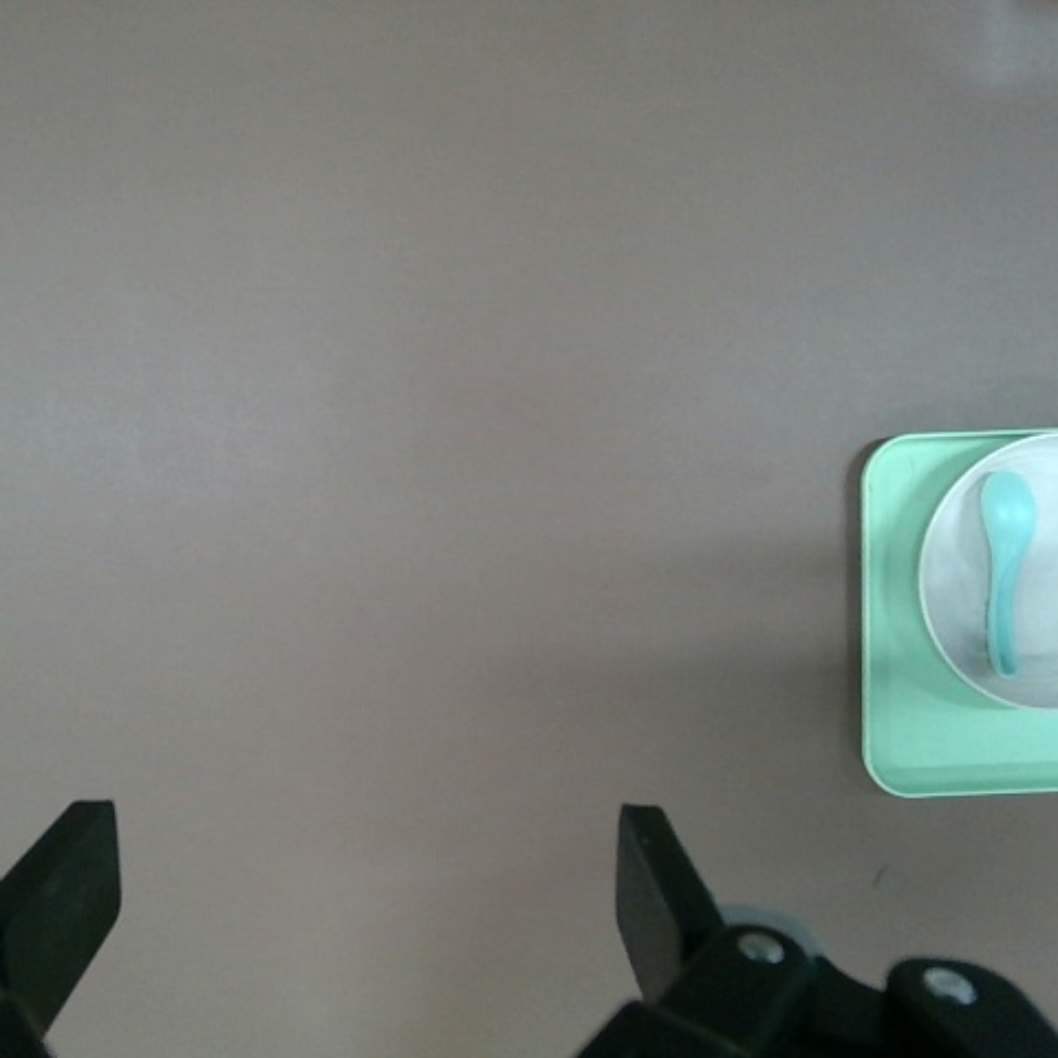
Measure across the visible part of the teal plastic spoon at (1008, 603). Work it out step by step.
Actual span ≈ 14.4 cm
Edges: (1008, 472), (1008, 675)
Span in pixels = 675 - 472 = 203 px
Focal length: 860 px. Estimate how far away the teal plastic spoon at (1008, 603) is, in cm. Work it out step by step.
Depth = focal length * actual span / span in pixels = 860 * 14.4 / 203 = 61.0 cm
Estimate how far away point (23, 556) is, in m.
0.615
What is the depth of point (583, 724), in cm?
61.8
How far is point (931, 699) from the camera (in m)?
0.614
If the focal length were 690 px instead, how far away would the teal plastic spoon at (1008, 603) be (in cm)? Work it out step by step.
Depth = focal length * actual span / span in pixels = 690 * 14.4 / 203 = 48.9 cm
